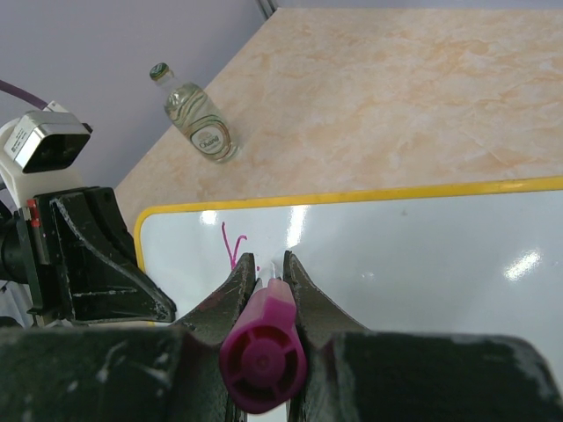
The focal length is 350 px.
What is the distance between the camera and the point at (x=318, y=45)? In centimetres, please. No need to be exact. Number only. 62
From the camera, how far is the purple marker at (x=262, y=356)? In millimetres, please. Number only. 63
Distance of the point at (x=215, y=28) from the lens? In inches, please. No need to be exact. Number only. 29
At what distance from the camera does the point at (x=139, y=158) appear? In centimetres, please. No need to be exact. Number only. 72
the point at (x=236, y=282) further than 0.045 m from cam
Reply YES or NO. YES.
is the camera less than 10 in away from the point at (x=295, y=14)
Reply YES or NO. NO.
